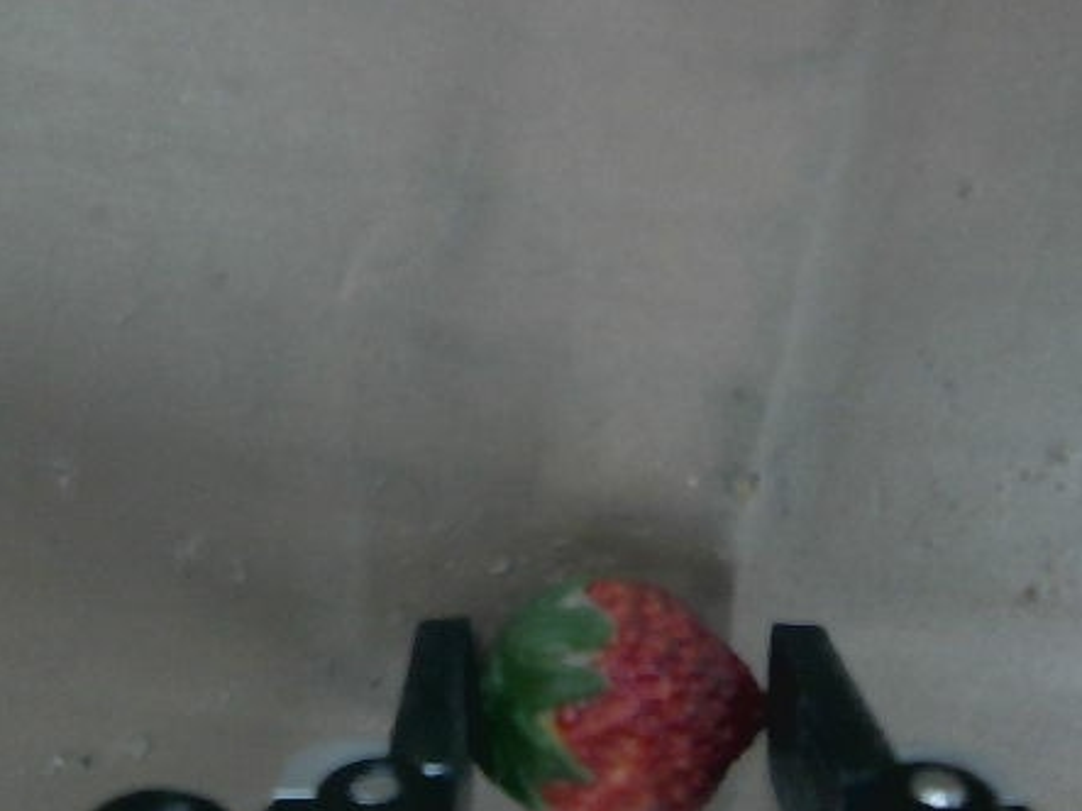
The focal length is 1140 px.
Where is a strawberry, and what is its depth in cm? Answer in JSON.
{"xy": [621, 714], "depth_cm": 13.4}
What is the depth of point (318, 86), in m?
0.14
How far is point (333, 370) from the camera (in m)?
0.14
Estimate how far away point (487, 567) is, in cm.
15.2
